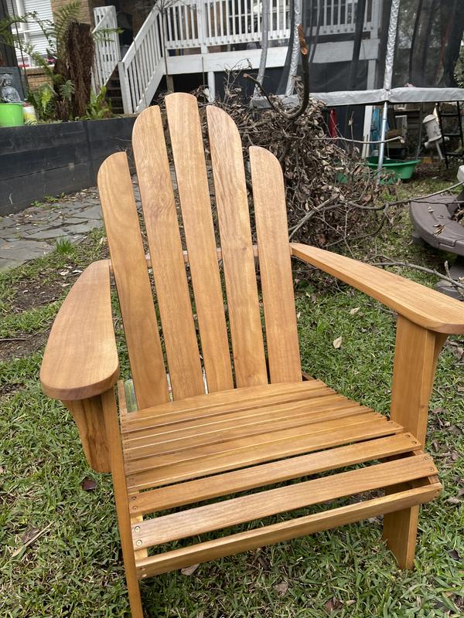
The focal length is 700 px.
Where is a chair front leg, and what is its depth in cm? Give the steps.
Location: (411, 418)
Opposite edges: (400, 566), (416, 325)
Apparent size = sqrt((416 - 400)**2 + (566 - 325)**2) = 242 px
True size ~ 45.4 cm
Distance = focal length * true size / apparent size = 700 * 45.4 / 242 = 131.3 cm
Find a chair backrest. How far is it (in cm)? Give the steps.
Location: (203, 257)
Opposite edges: (172, 95), (221, 389)
Apparent size = sqrt((221 - 172)**2 + (389 - 95)**2) = 298 px
True size ~ 68.9 cm
Distance = focal length * true size / apparent size = 700 * 68.9 / 298 = 161.8 cm
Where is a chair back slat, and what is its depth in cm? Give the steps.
Location: (200, 236)
Opposite edges: (179, 93), (221, 389)
Apparent size = sqrt((221 - 179)**2 + (389 - 93)**2) = 299 px
True size ~ 69.2 cm
Distance = focal length * true size / apparent size = 700 * 69.2 / 299 = 162.0 cm
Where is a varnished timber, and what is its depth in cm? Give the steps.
Location: (283, 531)
Opposite edges: (137, 571), (441, 490)
Apparent size = sqrt((441 - 137)**2 + (571 - 490)**2) = 315 px
True size ~ 52.9 cm
Distance = focal length * true size / apparent size = 700 * 52.9 / 315 = 117.6 cm
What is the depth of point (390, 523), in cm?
141.5
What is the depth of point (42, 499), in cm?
156.6
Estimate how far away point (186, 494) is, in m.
1.173
